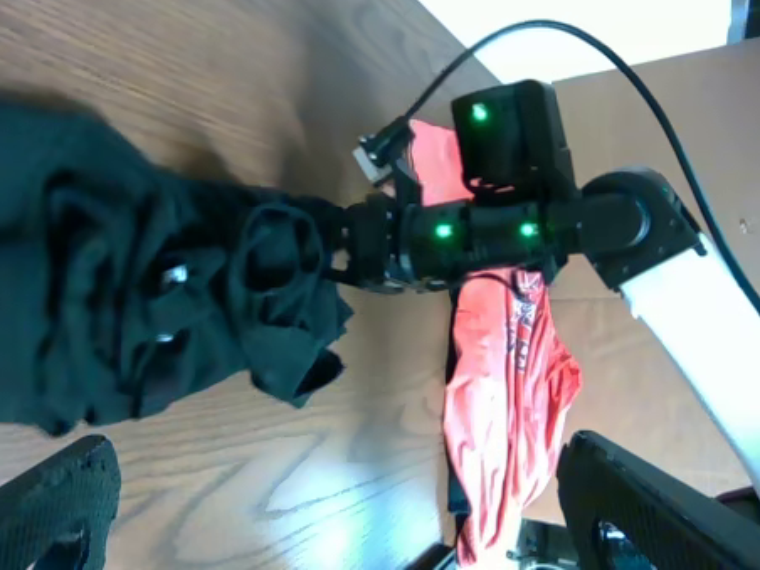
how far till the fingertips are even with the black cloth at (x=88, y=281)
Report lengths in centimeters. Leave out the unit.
19.5
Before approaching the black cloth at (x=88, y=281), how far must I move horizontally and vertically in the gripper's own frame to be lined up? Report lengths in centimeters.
left 13.8, then down 6.6
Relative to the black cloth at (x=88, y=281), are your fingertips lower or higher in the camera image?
lower
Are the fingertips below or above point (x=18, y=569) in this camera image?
above
